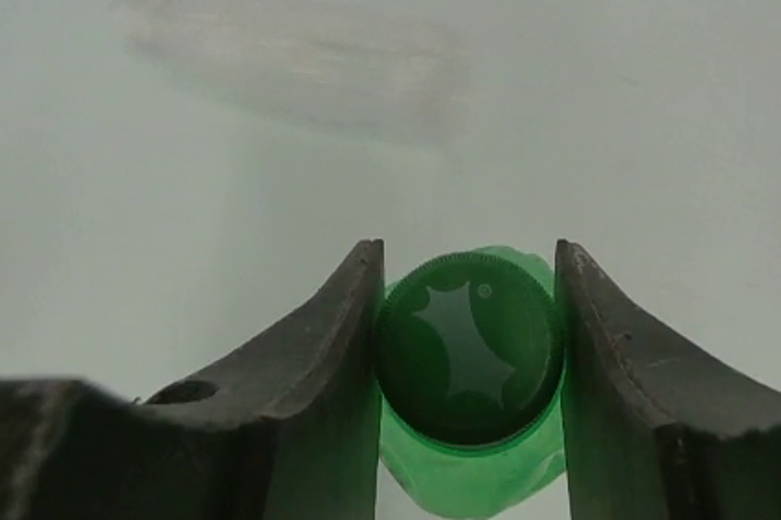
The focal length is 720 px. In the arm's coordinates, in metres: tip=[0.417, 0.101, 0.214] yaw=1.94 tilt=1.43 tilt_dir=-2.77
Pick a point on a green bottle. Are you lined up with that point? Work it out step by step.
Green bottle: at (469, 335)
Spot straight below the gripper: (514, 449)
Gap right in the image ~ 0.002 m
Gap up in the image ~ -0.025 m, ignoring height (the point only appears above the landing spot because of the viewpoint)
Image right, in the arm's axes = (cos(yaw), sin(yaw)) = (cos(1.94), sin(1.94)) = (-0.361, 0.933)
Image up, in the arm's axes = (-sin(yaw), cos(yaw)) = (-0.933, -0.361)
Move = gap right * image right + gap up * image up = 0.002 * (-0.361, 0.933) + (-0.025) * (-0.933, -0.361) = (0.023, 0.011) m
New position = tip + move = (0.417, 0.101) + (0.023, 0.011) = (0.440, 0.112) m
Distance to move = sqrt(0.023**2 + 0.011**2) = 0.025 m
Lined up (within 0.02 m)? 0.025 >= 0.02, so no
